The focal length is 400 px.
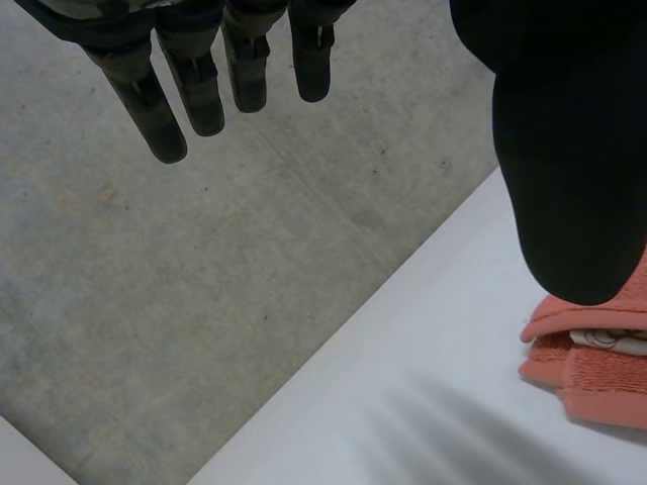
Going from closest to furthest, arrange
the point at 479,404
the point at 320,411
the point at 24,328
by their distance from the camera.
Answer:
the point at 479,404, the point at 320,411, the point at 24,328

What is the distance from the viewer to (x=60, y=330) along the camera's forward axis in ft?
1.922

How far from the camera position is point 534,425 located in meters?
0.236

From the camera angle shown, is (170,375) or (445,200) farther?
(445,200)

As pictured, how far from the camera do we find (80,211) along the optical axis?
597 millimetres

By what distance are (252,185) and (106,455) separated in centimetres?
47.0

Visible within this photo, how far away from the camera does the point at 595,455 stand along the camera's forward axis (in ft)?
0.649

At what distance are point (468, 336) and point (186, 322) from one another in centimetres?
44.0

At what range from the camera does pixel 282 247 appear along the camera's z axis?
2.170 feet

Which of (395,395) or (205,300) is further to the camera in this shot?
(205,300)

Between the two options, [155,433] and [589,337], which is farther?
[155,433]

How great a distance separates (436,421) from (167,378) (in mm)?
463

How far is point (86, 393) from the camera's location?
0.591 metres

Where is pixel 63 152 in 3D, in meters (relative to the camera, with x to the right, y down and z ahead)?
(-0.395, -0.142, 0.595)

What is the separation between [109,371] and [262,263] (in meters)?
0.282

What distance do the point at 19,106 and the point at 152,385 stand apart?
1.519ft

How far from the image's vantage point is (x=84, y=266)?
0.596 meters

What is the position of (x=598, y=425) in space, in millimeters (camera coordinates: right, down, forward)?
(146, 96, 209)

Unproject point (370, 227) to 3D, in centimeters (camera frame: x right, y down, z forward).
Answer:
(8.0, -3.2, 69.6)

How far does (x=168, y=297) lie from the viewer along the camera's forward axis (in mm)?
620

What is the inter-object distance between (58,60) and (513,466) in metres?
0.753

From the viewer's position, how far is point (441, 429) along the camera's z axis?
289mm

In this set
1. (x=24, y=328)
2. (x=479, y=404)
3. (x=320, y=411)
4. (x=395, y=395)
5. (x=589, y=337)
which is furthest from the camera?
(x=24, y=328)
